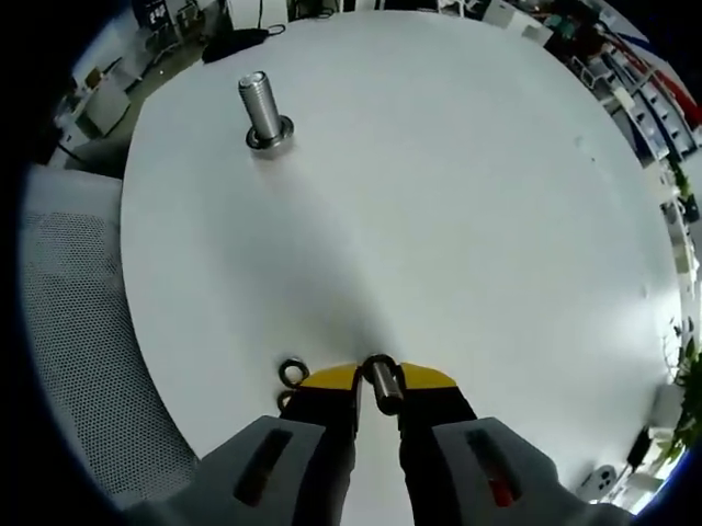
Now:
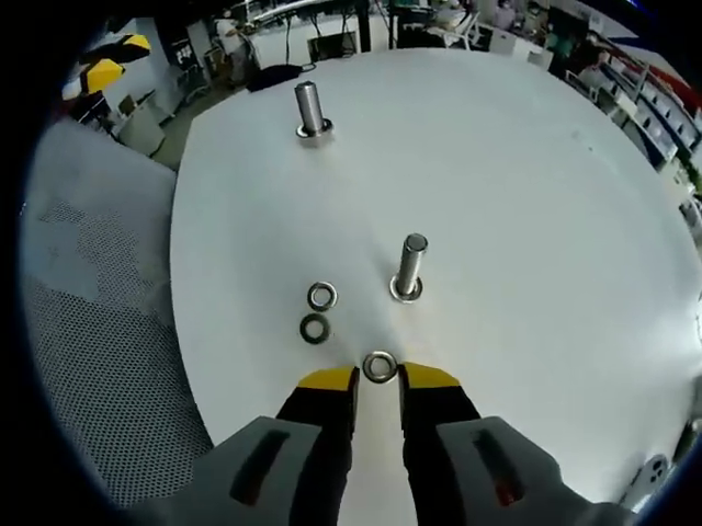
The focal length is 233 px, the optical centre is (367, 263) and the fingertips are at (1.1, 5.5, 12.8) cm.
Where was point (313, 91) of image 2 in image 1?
[264, 87]
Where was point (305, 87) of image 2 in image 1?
[254, 84]
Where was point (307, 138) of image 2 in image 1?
[261, 149]
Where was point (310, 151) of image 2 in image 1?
[267, 163]
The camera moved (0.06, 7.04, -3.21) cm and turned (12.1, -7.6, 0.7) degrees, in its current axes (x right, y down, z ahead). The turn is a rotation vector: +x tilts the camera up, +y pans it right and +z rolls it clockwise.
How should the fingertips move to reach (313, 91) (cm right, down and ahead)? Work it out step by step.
Same point in image 1: (264, 87)
Lens distortion: too large to triangulate
Estimated depth ≈ 15.7 cm
Right of the camera ≈ -4.7 cm
Down from the camera ≈ -15.0 cm
Offset = (right, down, depth) − fingertips = (-4.7, -15.0, 15.7) − (1.1, 5.5, 12.8) = (-5.8, -20.5, 2.9) cm
Between the fingers? no
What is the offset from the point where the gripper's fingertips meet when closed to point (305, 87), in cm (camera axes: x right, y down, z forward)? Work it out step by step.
Same point in image 1: (254, 84)
Lens distortion: too large to triangulate
Estimated depth ≈ 15.1 cm
Right of the camera ≈ -5.3 cm
Down from the camera ≈ -15.1 cm
Offset = (right, down, depth) − fingertips = (-5.3, -15.1, 15.1) − (1.1, 5.5, 12.8) = (-6.4, -20.6, 2.3) cm
Between the fingers? no
